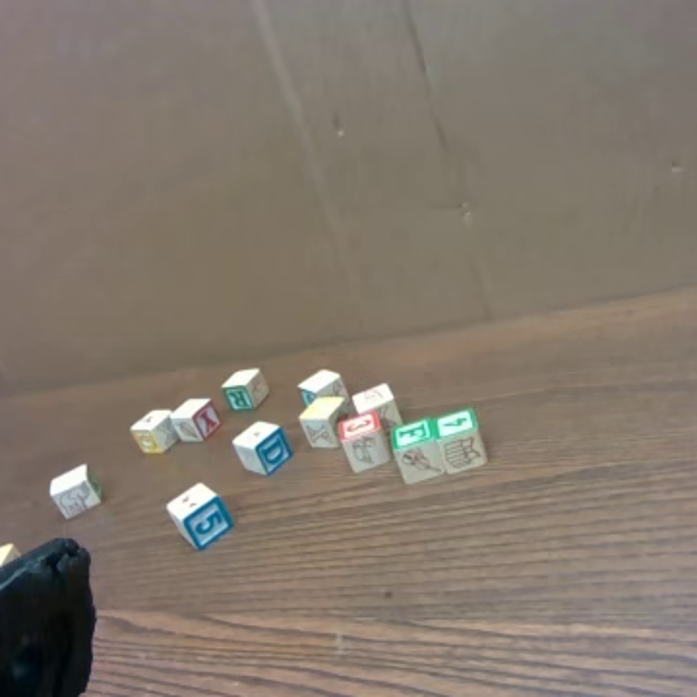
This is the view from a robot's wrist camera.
To drag a cursor across this photo from the blue-edged cube at pixel (198, 512) to the whitish cube at pixel (417, 454), which way would you move the mouse, right or left?
(1) right
(2) left
(1) right
If the hand sits mid-frame, which side of it, right or left, has less room to spare because of the blue-edged cube at pixel (198, 512)?
(1) left
(2) right
(1) left
